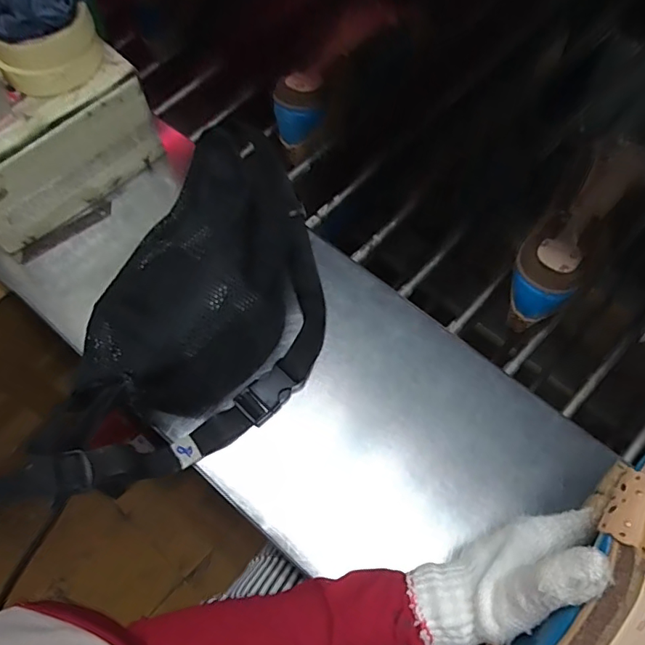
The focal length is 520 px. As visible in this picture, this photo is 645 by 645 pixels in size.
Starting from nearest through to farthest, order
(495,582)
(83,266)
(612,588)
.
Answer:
(612,588), (495,582), (83,266)

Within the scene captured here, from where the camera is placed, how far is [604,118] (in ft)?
3.313

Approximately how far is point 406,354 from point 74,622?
1.053 ft

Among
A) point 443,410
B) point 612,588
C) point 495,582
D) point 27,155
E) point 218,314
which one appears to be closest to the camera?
point 612,588

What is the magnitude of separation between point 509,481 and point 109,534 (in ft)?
3.459

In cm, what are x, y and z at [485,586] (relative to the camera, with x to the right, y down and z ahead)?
(9.7, 15.9, 28.4)

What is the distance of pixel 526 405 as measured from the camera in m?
0.429

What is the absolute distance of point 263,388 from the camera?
427 mm

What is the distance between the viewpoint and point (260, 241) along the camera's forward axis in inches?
16.88

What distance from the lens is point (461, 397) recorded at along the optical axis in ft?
1.410

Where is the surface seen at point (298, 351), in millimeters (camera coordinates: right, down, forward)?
(-21, 30, 438)

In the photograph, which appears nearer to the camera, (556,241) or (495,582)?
(495,582)

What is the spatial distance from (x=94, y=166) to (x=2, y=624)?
41.5 cm

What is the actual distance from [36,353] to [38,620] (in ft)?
1.609

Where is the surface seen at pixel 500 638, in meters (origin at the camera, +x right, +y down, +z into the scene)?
(0.105, 0.188, 0.276)

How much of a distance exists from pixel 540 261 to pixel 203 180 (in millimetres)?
303

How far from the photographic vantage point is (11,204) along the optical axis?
0.496 m

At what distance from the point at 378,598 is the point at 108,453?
21.5 centimetres

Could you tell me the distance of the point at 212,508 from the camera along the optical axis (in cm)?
114.2

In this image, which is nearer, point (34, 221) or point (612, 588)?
point (612, 588)

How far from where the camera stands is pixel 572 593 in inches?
9.42

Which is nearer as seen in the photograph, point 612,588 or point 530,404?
point 612,588

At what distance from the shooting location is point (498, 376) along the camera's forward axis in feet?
1.453
